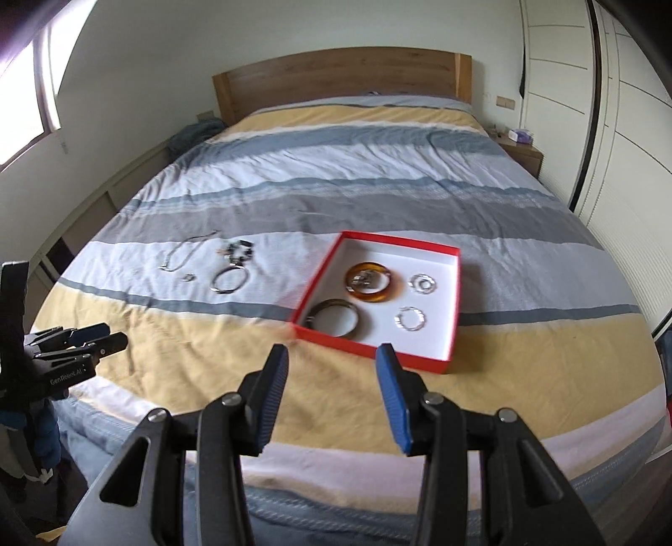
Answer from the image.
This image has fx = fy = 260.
Judging by eye, the point at (427, 145) is 848mm from the camera.
From the lens, the point at (232, 376) is about 305mm away.
Between the point at (248, 413) and the point at (349, 216), the lens is nearest to the point at (248, 413).
From where the picture was taken, the point at (528, 344) is about 281mm away.
The point at (202, 127) has a depth from the camera of 1529mm.
In the real scene, the point at (349, 216) and the point at (246, 85) are separated by 1696mm, point to point.
From the point at (248, 413) to the point at (427, 145) it is 1043mm.
